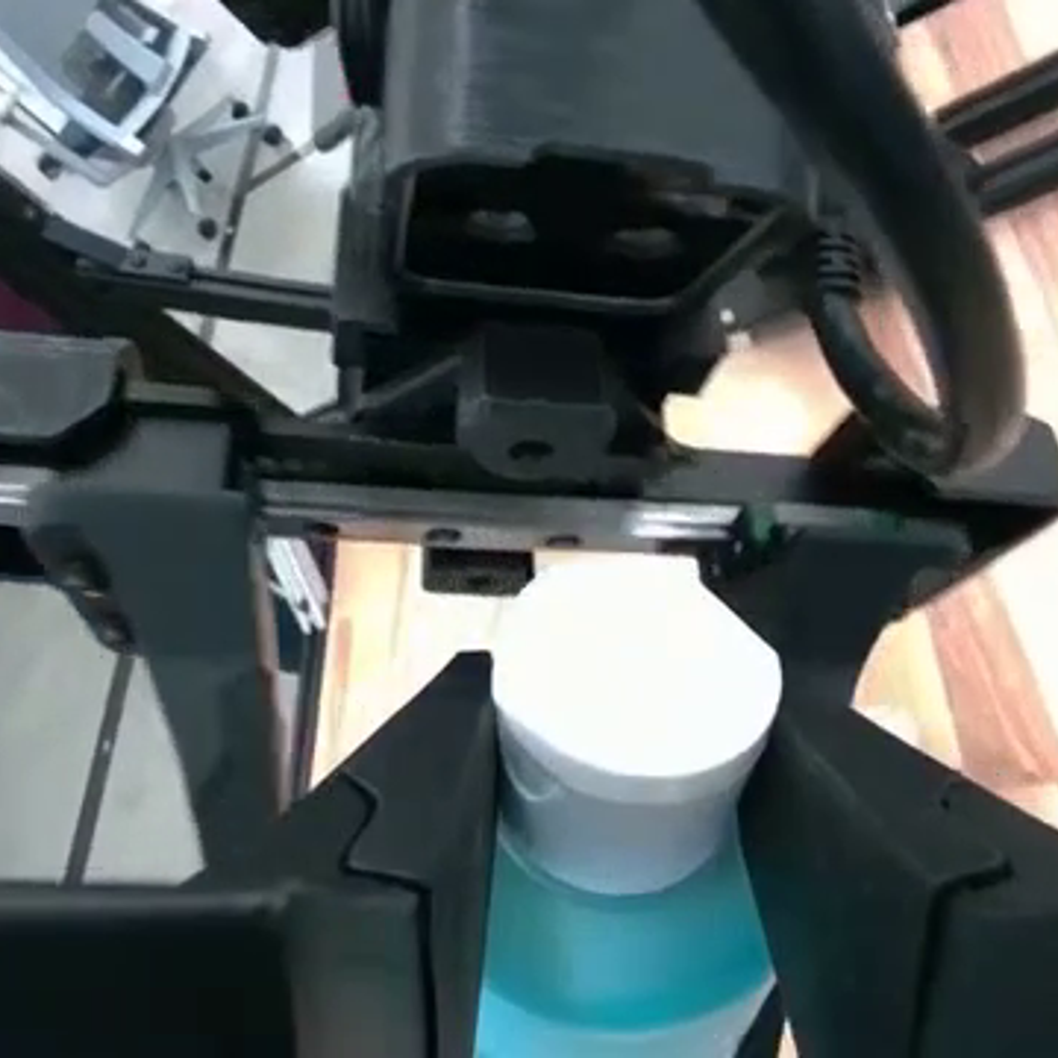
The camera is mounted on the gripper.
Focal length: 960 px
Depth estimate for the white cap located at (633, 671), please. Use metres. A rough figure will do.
0.09 metres

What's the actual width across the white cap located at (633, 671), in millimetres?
25 millimetres

